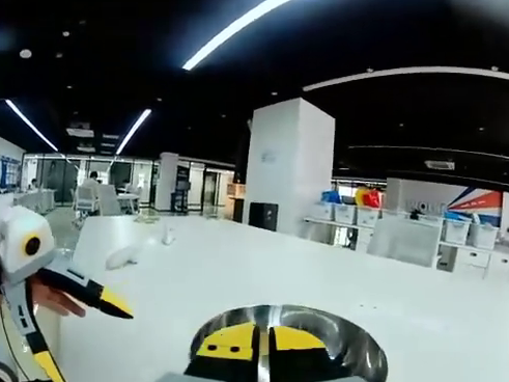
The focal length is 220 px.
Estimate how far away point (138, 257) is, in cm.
64.9
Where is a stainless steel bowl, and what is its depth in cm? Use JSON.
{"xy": [351, 347], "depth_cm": 20.1}
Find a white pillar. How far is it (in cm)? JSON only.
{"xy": [291, 144], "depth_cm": 297.9}
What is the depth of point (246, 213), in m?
3.57
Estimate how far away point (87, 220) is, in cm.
111.5
